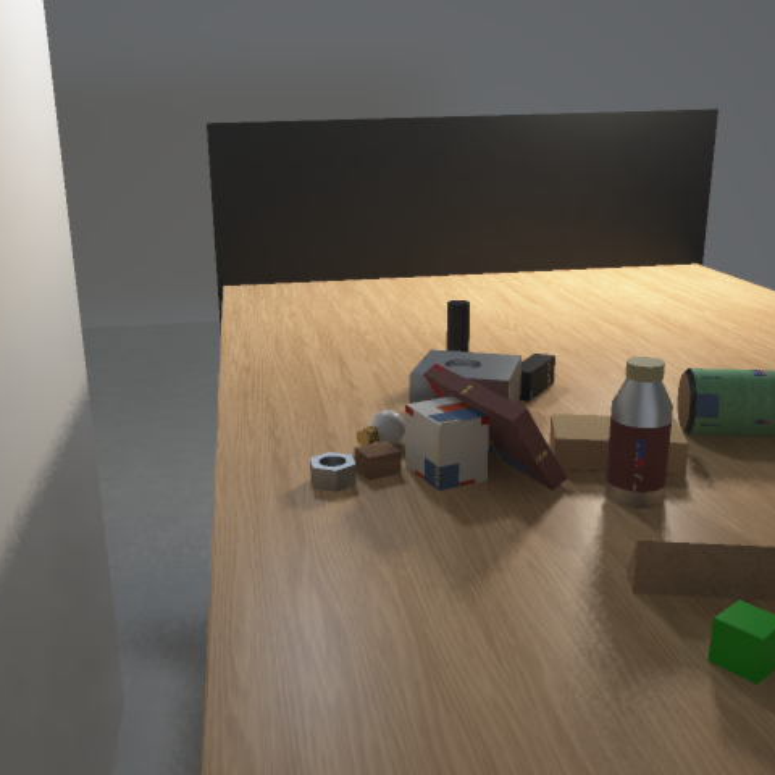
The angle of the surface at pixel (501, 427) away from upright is 32 degrees.
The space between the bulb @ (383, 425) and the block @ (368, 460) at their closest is 2 centimetres.
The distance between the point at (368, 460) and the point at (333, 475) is 4 centimetres.
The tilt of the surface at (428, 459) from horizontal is 90 degrees.
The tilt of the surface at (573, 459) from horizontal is 90 degrees.
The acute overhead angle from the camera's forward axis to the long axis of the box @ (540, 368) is 30 degrees.
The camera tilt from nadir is 72 degrees.
